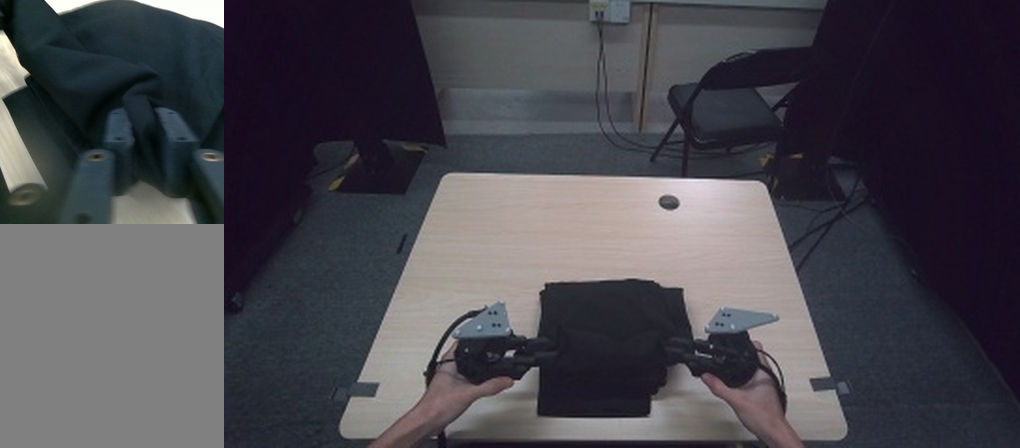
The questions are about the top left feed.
the spot at pixel (x=90, y=101) distance from viewpoint: 14cm
distance from camera to the spot at pixel (x=185, y=180): 7cm
the spot at pixel (x=17, y=158) to the spot at pixel (x=189, y=159) straight line: 21cm
distance camera to the spot at pixel (x=76, y=64): 16cm
est. distance the spot at pixel (x=76, y=64) to the spot at pixel (x=90, y=101): 4cm
spatial distance the spot at pixel (x=185, y=180) to the spot at pixel (x=7, y=82): 31cm
depth gap the spot at pixel (x=7, y=82) vs the spot at pixel (x=207, y=124): 17cm
the spot at pixel (x=17, y=158) camera depth: 23cm
